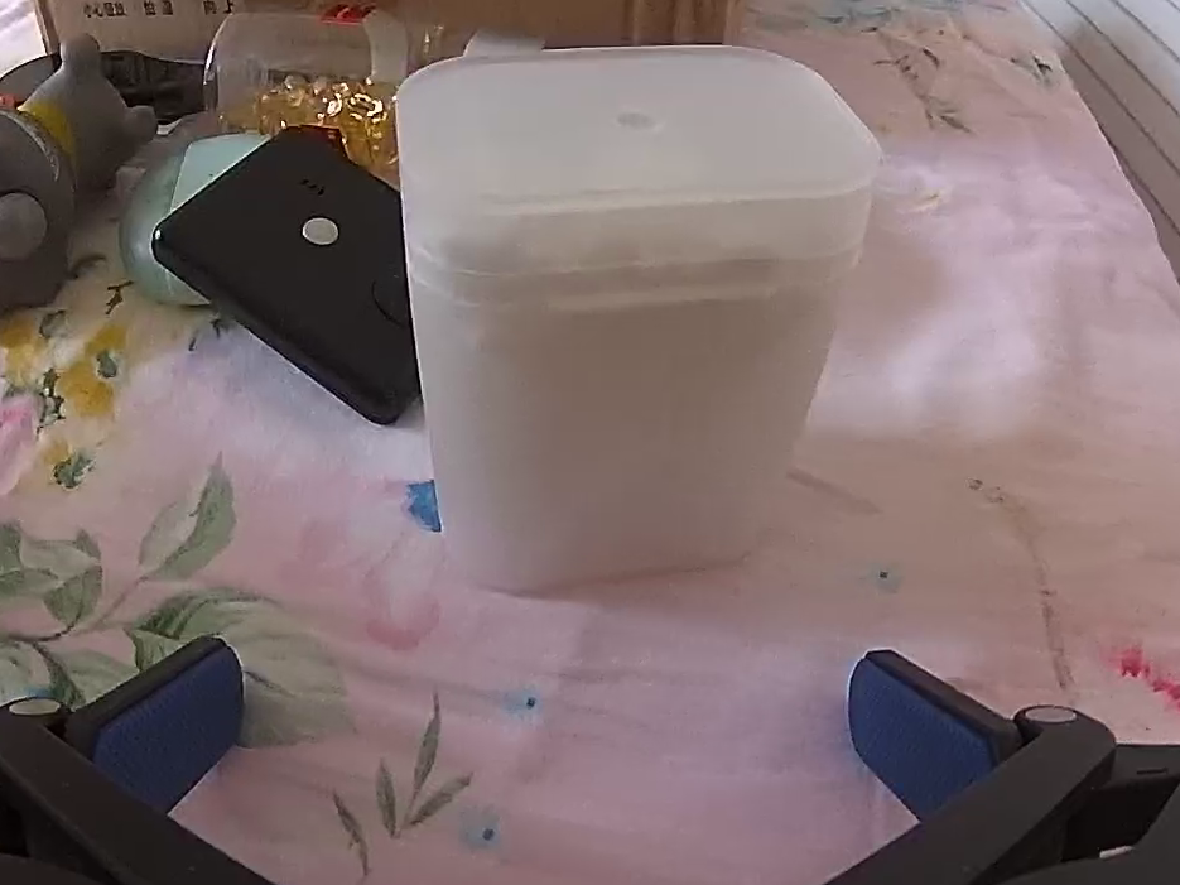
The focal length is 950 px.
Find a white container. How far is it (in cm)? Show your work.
Location: (631, 317)
Edge pixels: (414, 329), (841, 297)
Apparent size = √((841 - 414)² + (329 - 297)²) = 428 px
Real size ≈ 5.9 cm
Depth = focal length · real size / apparent size = 950 · 5.9 / 428 = 13.1 cm
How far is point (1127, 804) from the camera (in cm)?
7.6
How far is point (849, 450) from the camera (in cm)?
18.9
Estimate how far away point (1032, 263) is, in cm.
23.0
